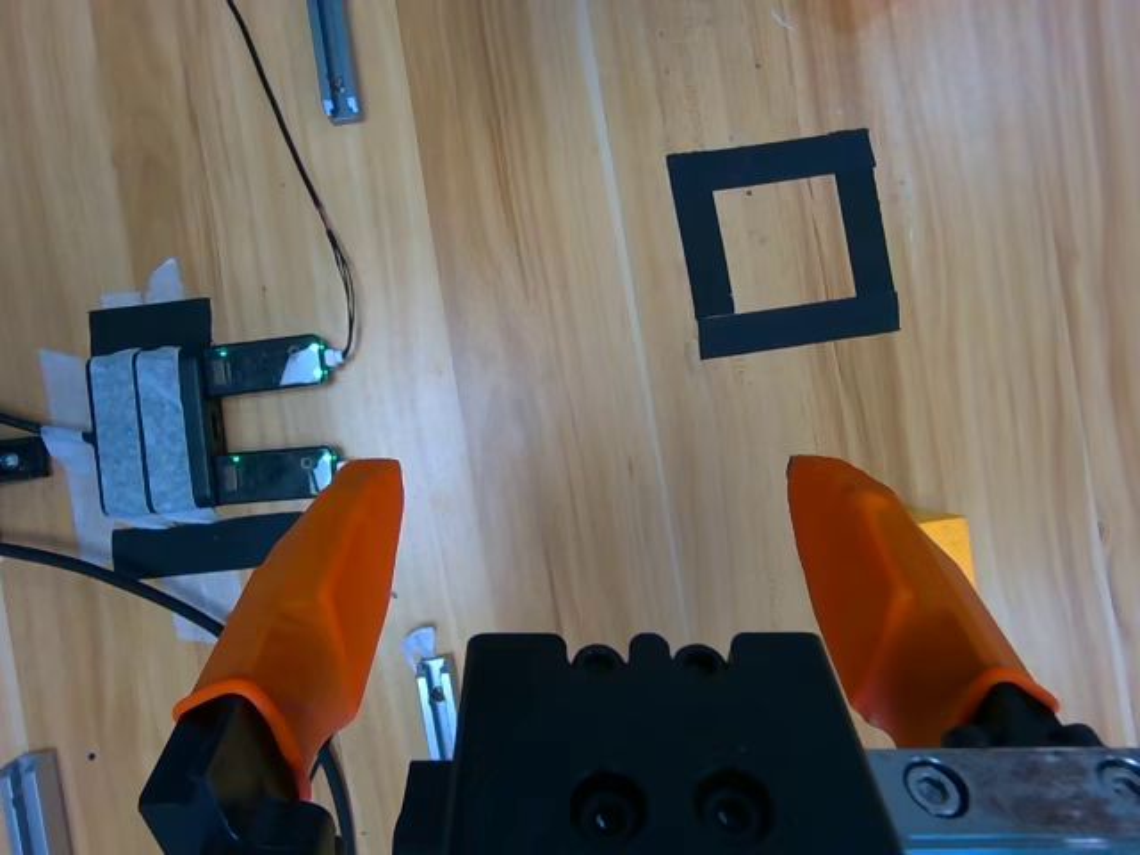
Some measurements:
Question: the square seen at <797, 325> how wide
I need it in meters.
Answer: The square seen at <797, 325>: about 0.103 m.

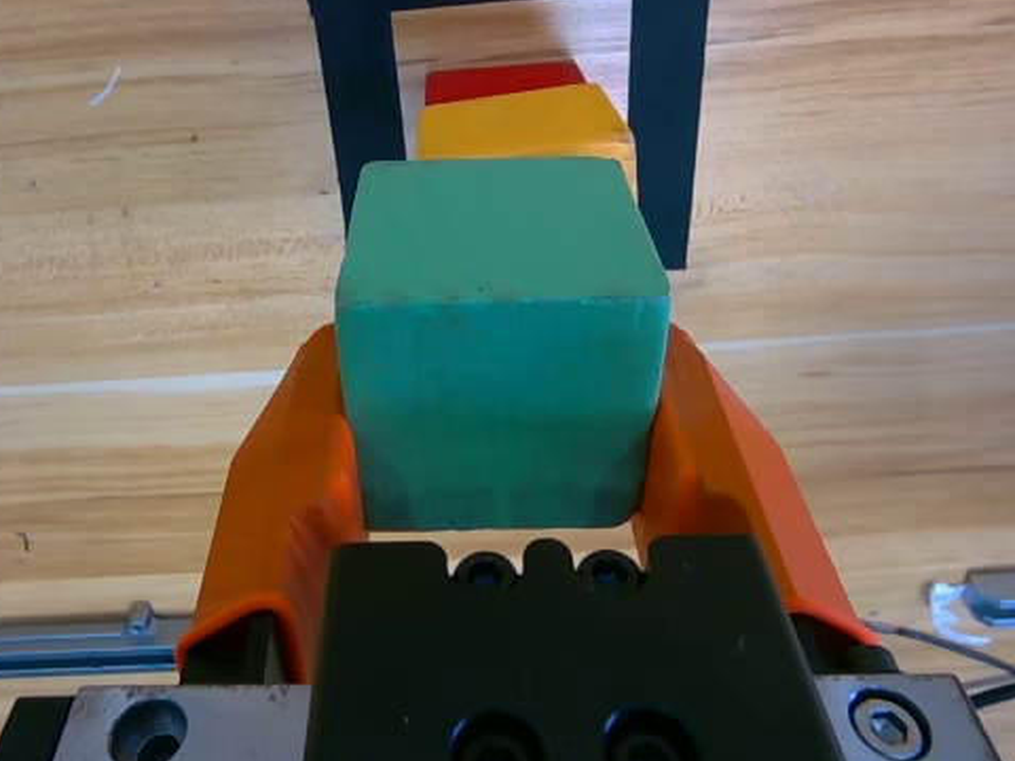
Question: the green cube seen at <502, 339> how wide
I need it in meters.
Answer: The green cube seen at <502, 339>: about 0.040 m.

